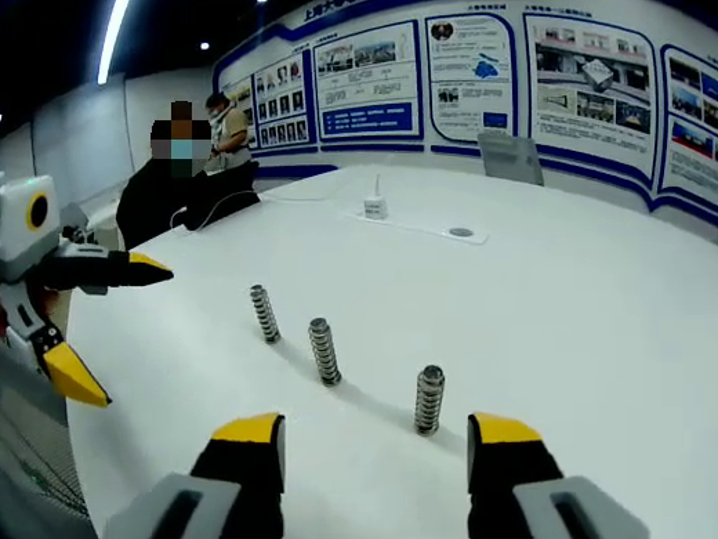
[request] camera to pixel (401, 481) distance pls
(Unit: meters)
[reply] Looks like 0.140 meters.
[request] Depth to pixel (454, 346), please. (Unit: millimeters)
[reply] About 240 millimeters from the camera.
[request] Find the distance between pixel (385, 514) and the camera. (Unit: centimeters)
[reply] Pixel (385, 514) sits about 12.1 centimeters away.
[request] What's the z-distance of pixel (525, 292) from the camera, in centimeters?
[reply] Maybe 29.9 centimeters.
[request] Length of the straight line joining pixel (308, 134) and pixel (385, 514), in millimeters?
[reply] I get 3332 millimeters.
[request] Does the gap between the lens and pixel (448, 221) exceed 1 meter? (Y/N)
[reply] N.
